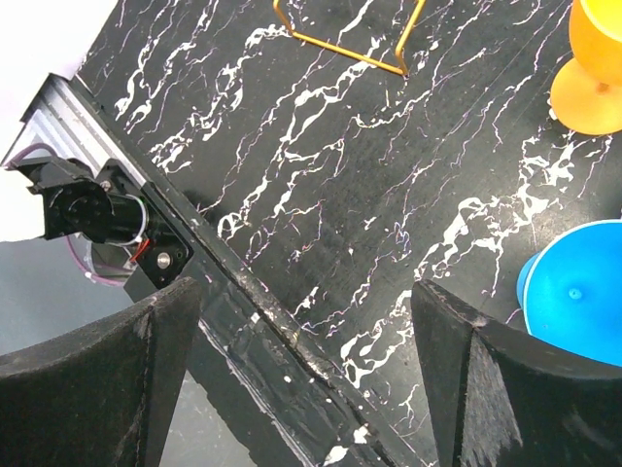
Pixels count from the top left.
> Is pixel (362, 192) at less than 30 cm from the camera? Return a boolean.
false
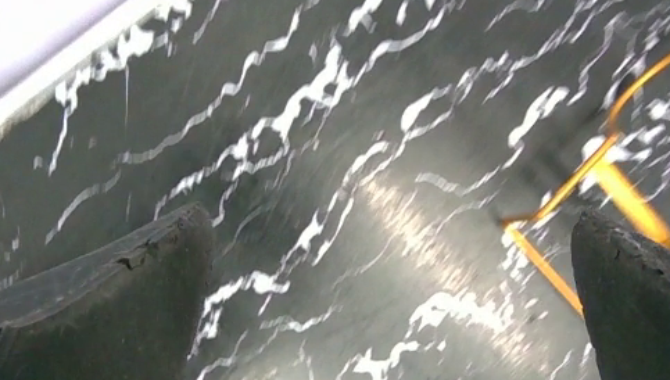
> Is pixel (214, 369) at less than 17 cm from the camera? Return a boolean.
false
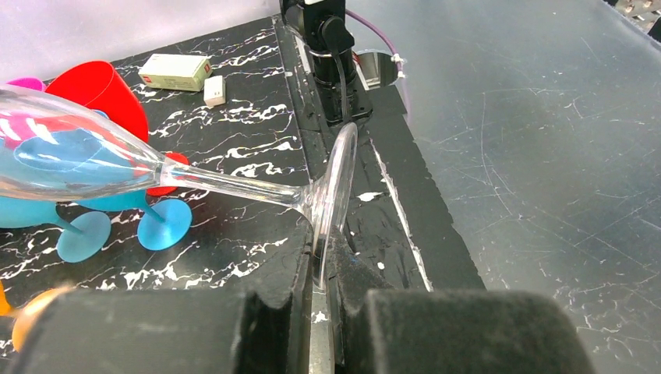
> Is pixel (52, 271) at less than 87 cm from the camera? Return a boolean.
true
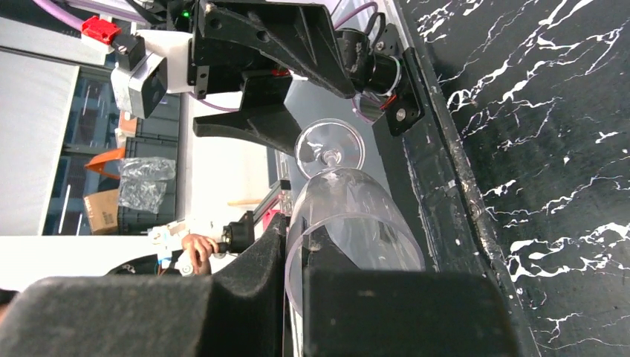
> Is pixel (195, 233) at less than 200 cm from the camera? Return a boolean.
true
